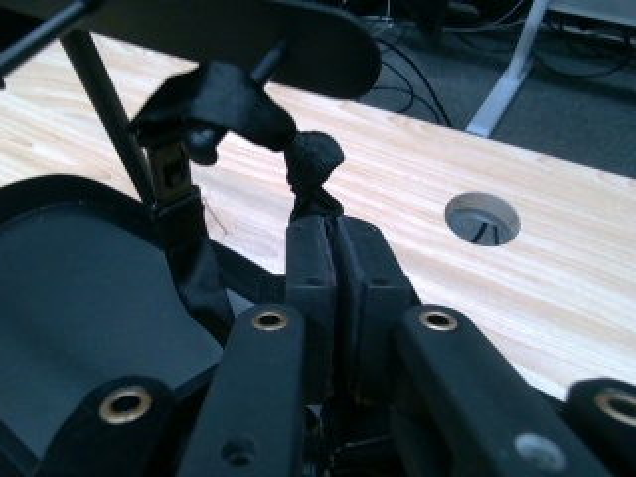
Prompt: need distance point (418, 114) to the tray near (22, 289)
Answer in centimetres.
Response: Just about 132.9 centimeters.

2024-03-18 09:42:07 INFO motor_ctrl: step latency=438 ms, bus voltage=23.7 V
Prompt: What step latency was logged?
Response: The logged step latency was 438 ms.

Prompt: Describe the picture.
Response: A dark robotic gripper pinches the end of a knotted black strap that hangs over a bar, above a light wooden desk with a dark tray on the left.

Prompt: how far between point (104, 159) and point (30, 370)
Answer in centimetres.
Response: That's roughly 18.7 centimeters.

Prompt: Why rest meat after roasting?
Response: Resting lets the juices settle back through the meat, so it stays moister when cut.

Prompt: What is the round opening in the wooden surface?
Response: It looks like a cable hole in the desk.

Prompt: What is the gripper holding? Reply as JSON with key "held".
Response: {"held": "black fabric strap"}

